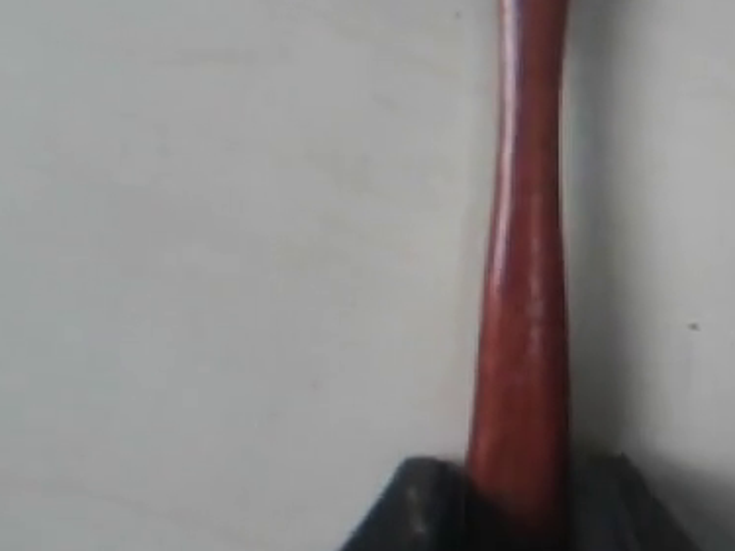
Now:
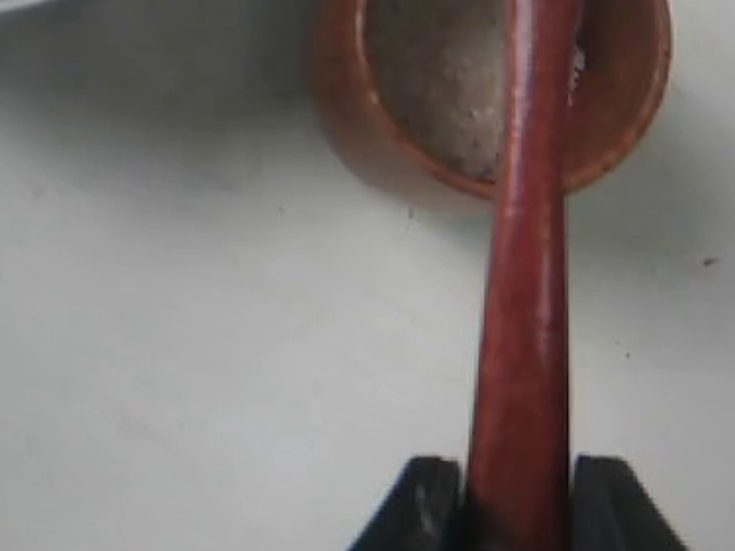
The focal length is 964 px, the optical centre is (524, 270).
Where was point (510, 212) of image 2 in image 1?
moved
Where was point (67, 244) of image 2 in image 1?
out of view
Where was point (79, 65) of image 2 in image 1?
out of view
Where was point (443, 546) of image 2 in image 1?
on the gripper
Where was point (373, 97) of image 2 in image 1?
out of view
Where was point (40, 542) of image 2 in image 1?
out of view
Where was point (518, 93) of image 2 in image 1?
moved
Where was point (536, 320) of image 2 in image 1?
moved
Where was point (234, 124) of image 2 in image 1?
out of view
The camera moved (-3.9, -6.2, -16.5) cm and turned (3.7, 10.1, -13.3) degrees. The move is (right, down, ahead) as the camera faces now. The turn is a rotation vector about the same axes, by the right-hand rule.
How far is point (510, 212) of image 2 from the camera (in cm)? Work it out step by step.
Match in image 1: it moved, so can't triangulate
Depth by eye ≈ 11.1 cm
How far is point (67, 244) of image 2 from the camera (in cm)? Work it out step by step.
Match in image 1: out of view, so can't triangulate
Depth by eye ≈ 24.1 cm
